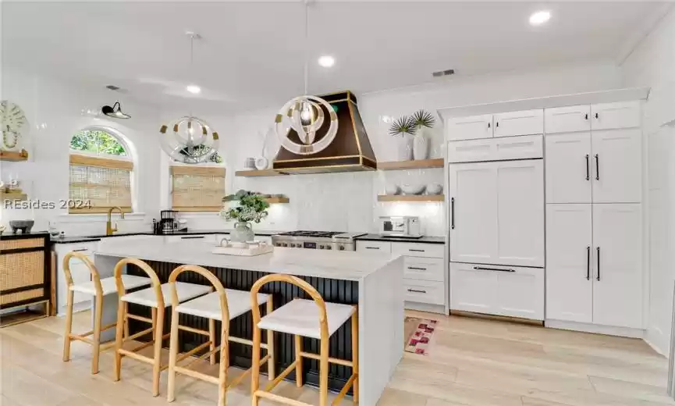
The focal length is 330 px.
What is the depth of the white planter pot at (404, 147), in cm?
444.1
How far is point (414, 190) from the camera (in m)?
4.363
